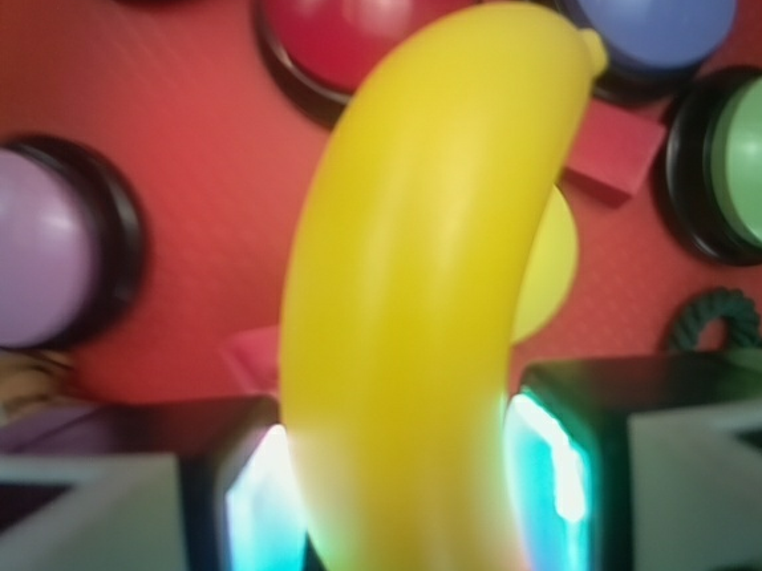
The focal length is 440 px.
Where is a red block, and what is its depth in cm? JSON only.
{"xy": [612, 158], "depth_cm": 16.2}
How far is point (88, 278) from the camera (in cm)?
14.5
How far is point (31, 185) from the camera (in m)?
0.135
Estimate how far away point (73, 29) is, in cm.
15.8
